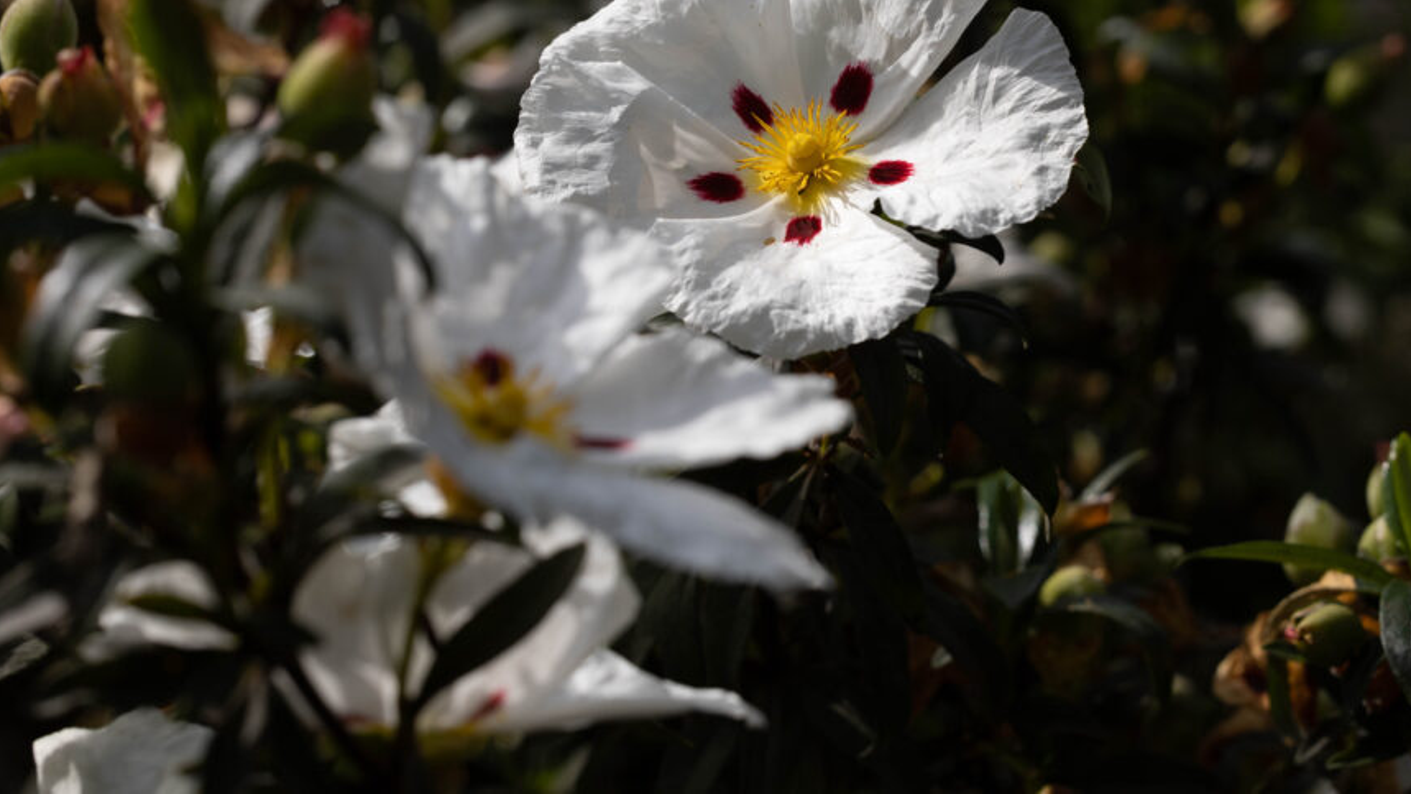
Quick check: width of the green unripe seed capsule located at x=332, y=89 (centimeters)?

1.0 centimetres

what length is the flower center located at x=505, y=401
[centimeters]

1.6 centimetres

Whats the length of the green unripe seed capsule located at x=332, y=89
[centimeters]

1.5 centimetres

